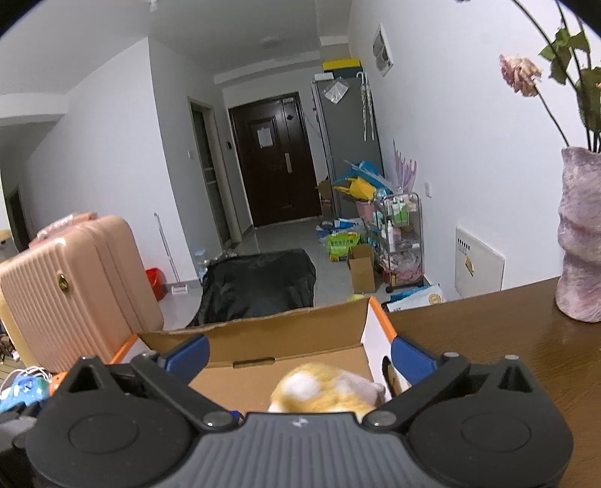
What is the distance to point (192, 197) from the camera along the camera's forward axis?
8.880 ft

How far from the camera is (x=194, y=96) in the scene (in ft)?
9.096

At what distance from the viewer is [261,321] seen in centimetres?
32.5

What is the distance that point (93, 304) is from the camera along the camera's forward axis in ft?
0.920

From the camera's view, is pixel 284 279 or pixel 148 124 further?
pixel 148 124

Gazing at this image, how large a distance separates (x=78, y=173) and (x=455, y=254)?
3504mm

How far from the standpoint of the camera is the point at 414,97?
125.9cm

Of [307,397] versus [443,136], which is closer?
[307,397]

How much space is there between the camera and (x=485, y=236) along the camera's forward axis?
0.910 metres

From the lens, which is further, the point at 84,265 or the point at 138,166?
the point at 138,166

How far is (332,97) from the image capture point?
2.296 metres

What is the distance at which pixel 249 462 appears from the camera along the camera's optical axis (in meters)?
0.042

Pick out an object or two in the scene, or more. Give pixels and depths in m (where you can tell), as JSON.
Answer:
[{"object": "box", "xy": [285, 338], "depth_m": 0.336}, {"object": "plush toy", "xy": [323, 390], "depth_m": 0.172}, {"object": "purple vase", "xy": [580, 240]}]

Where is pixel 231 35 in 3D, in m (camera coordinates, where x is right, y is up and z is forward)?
(-0.796, 2.669, 2.243)

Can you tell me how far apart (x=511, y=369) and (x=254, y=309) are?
1105 mm

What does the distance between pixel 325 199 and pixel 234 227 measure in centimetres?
138.8

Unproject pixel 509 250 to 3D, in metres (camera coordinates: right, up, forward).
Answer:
(0.702, 0.071, 0.749)

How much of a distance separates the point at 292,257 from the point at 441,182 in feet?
2.849
